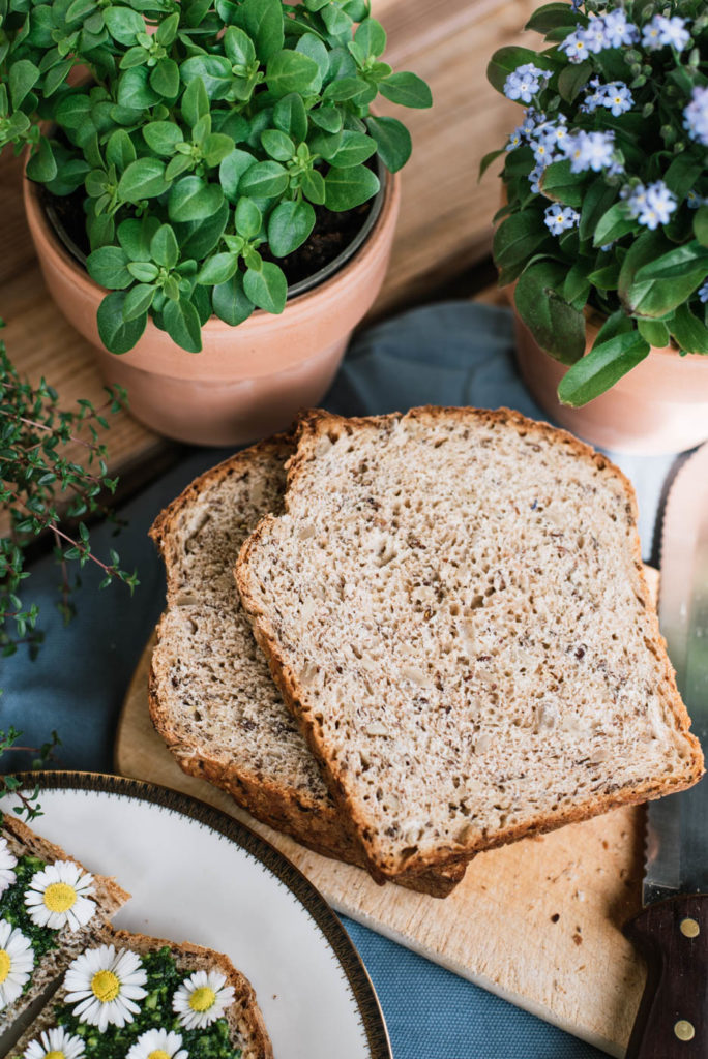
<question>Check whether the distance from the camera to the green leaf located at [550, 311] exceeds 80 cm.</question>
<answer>No</answer>
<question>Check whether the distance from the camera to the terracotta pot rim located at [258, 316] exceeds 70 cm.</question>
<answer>No</answer>
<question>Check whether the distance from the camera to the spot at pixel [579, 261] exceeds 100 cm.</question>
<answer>No</answer>
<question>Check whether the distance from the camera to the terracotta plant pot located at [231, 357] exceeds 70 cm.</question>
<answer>No</answer>
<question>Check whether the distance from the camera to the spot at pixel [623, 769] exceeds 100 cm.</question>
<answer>No</answer>
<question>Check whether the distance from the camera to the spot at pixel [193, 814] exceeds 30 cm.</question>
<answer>Yes</answer>
